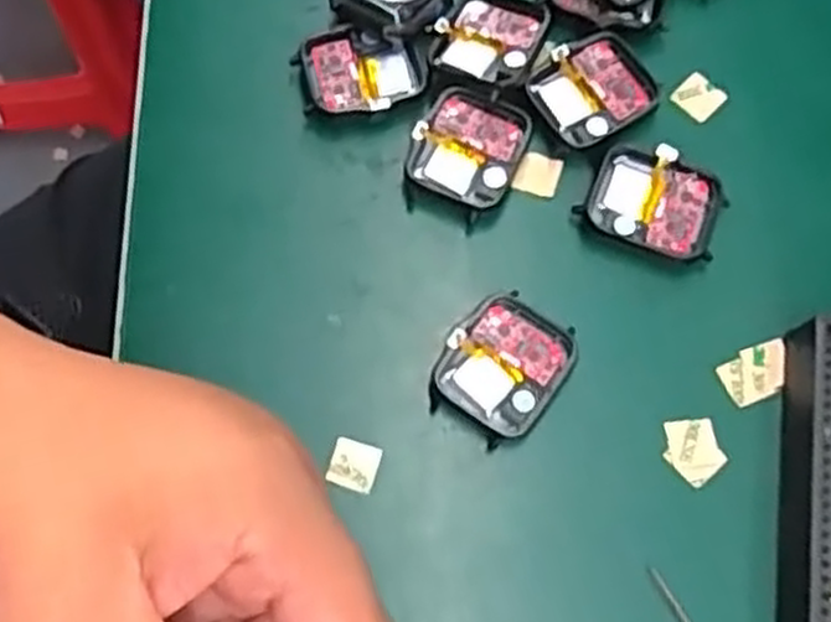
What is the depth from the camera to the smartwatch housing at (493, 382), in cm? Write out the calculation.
Opposite edges: (567, 331), (490, 450)
True size parallel to the image plane ≈ 4.8 cm
Size in the image = sqrt((567 - 490)^2 + (450 - 331)^2) = 142 px
Focal length ≈ 970 px
Depth = focal length * true size / size in the image = 970 * 4.8 / 142 = 32.8 cm
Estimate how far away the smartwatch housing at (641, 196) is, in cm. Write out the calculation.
Opposite edges: (594, 175), (715, 222)
True size parallel to the image plane ≈ 4.6 cm
Size in the image = sqrt((715 - 594)^2 + (222 - 175)^2) = 130 px
Depth = focal length * true size / size in the image = 970 * 4.6 / 130 = 34.3 cm
